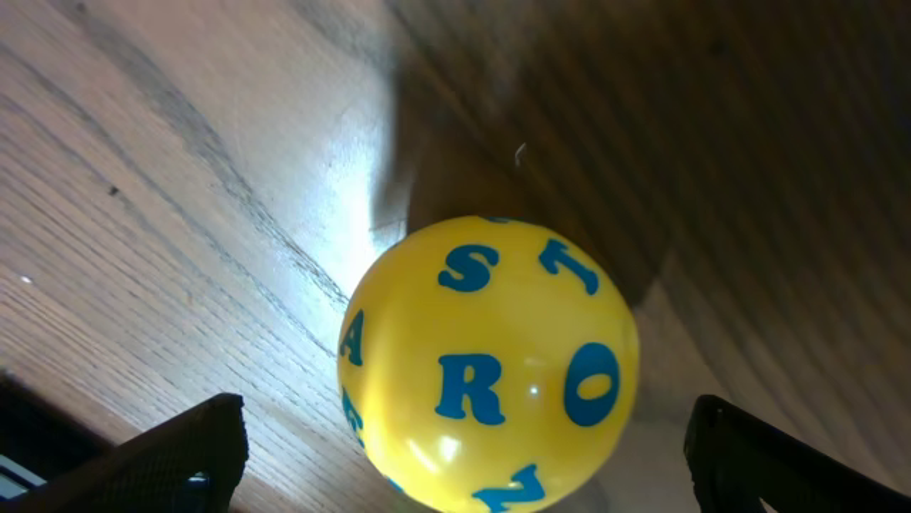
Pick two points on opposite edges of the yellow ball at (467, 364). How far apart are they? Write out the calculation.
Real size: about 5.8 cm
Opposite edges: (338, 364), (636, 364)
Apparent size = 636 - 338 = 298 px
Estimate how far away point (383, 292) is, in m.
0.09
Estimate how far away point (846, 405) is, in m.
0.14
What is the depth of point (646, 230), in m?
0.12
